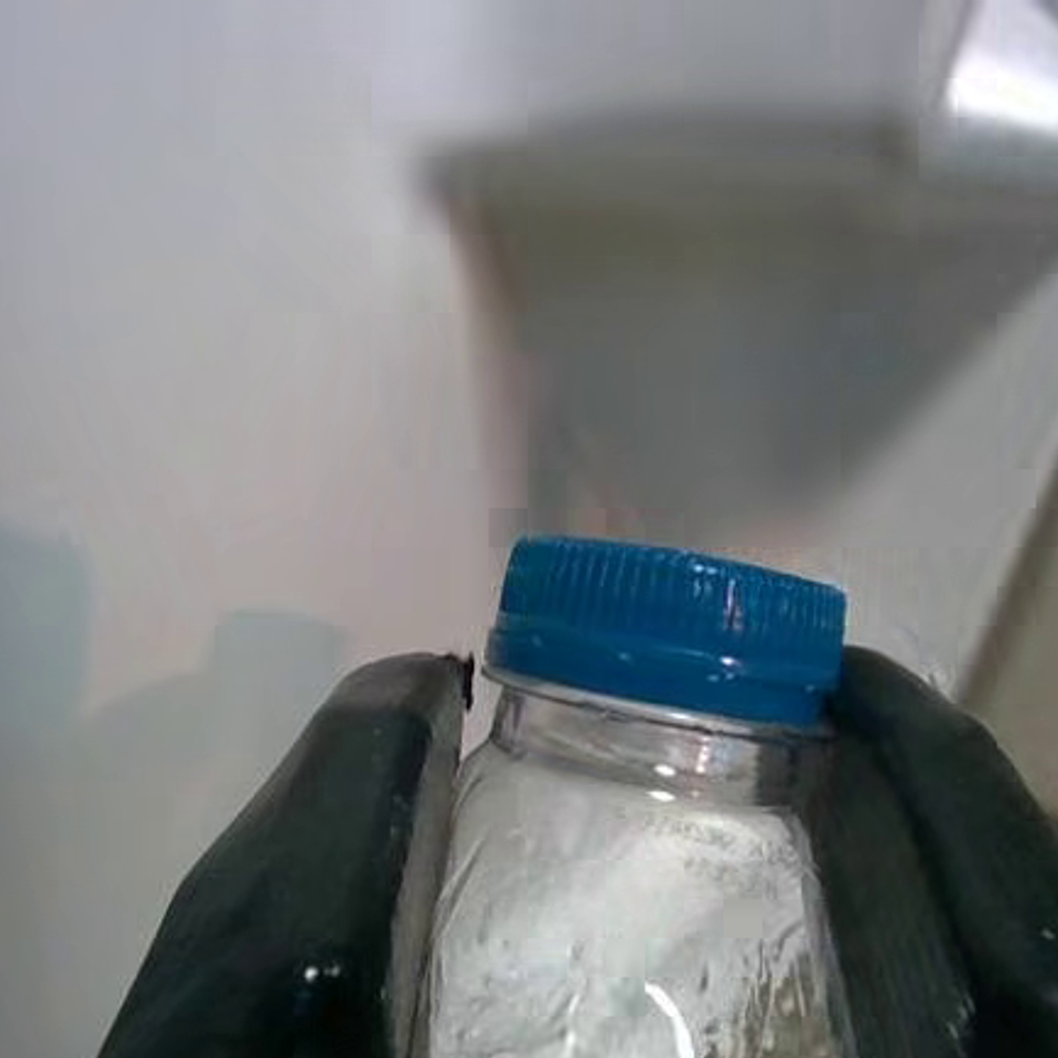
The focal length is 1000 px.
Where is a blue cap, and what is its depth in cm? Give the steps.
Location: (670, 624)
Opposite edges: (502, 597), (839, 658)
Size in pixels = √((839 - 502)² + (658 - 597)²) = 342 px
Actual size ≈ 3.0 cm
Distance from the camera = focal length · actual size / size in pixels = 1000 · 3.0 / 342 = 8.8 cm
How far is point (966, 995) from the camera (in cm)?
6.0
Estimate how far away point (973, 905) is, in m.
0.062
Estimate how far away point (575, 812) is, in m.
0.086
